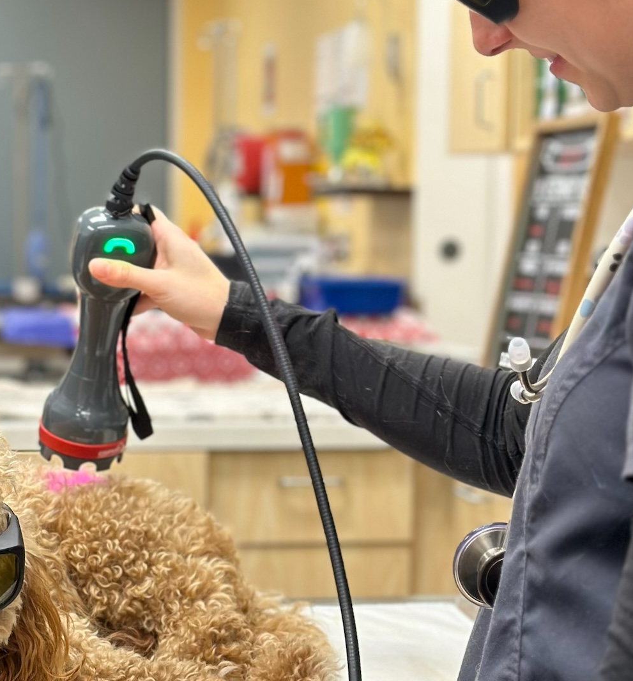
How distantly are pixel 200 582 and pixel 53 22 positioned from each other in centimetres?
867

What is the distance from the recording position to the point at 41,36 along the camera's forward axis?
927 cm

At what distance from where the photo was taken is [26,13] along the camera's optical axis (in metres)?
9.25

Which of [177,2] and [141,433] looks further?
[177,2]

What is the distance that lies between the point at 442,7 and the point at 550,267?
1.83 meters

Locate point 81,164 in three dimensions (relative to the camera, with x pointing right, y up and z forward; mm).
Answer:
(-1715, 1281, 9429)

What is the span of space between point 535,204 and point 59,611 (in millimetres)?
2756

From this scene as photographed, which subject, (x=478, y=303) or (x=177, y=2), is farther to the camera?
(x=177, y=2)

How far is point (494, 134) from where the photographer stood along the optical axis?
3993 mm

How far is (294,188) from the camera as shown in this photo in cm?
662

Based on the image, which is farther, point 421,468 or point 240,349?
point 421,468

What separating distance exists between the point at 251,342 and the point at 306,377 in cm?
7

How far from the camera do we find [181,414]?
9.75ft

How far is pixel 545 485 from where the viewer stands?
837 millimetres

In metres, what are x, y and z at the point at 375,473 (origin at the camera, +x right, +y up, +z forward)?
(0.13, -0.30, 3.04)

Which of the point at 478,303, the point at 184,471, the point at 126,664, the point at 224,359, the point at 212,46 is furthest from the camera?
the point at 212,46

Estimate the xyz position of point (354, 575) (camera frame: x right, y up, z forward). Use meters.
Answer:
(0.09, -0.54, 3.08)

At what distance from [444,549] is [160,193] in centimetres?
683

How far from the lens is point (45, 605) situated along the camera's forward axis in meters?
1.05

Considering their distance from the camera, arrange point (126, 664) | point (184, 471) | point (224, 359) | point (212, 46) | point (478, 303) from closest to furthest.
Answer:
point (126, 664)
point (184, 471)
point (224, 359)
point (478, 303)
point (212, 46)

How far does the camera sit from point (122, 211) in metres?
1.27

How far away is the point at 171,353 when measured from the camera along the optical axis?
3520mm

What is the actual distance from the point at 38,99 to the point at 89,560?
26.2 ft
